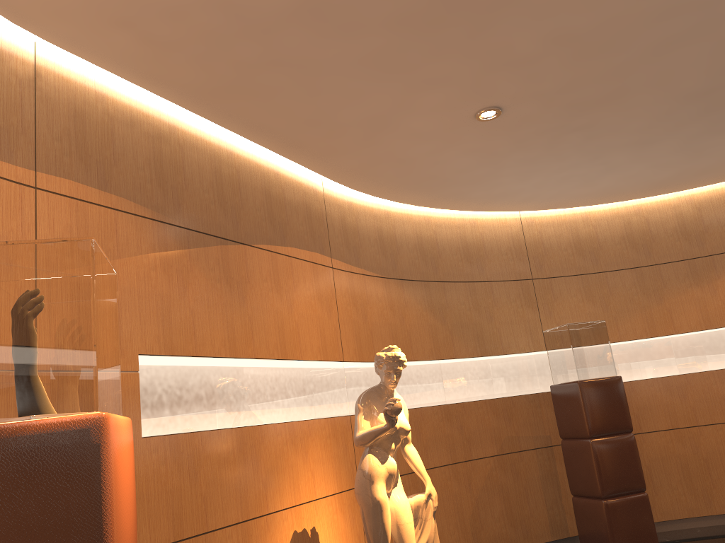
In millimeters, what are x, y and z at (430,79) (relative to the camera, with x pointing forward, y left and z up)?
(3748, -408, 1147)

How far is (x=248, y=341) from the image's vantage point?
388cm

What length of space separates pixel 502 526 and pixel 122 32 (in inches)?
195

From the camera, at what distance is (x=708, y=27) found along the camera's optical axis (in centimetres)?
358

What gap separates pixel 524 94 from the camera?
4078mm

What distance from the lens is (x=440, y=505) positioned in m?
5.30

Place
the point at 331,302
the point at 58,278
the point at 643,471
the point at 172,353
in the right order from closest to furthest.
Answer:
1. the point at 58,278
2. the point at 172,353
3. the point at 331,302
4. the point at 643,471

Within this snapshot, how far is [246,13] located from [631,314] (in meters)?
5.15

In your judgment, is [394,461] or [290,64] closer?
[290,64]

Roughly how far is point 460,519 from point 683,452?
246 cm

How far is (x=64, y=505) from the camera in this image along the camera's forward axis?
1.58 m

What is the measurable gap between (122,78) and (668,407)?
5.74 meters

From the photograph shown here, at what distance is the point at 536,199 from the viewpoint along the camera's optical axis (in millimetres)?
6249

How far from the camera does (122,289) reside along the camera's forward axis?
3138mm

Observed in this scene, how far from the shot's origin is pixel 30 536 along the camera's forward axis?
5.08 feet

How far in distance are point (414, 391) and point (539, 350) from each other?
5.23ft

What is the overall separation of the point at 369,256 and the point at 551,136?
1786 millimetres

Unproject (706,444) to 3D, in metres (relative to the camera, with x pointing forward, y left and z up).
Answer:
(6.15, -3.37, -1.70)

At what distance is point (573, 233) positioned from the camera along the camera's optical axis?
22.0 ft

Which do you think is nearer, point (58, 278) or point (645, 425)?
point (58, 278)

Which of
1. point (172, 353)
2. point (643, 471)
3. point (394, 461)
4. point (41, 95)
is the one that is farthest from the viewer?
point (643, 471)

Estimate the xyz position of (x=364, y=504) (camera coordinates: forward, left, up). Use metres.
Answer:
(3.70, -0.01, -1.38)

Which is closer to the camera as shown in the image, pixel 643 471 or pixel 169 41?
pixel 169 41
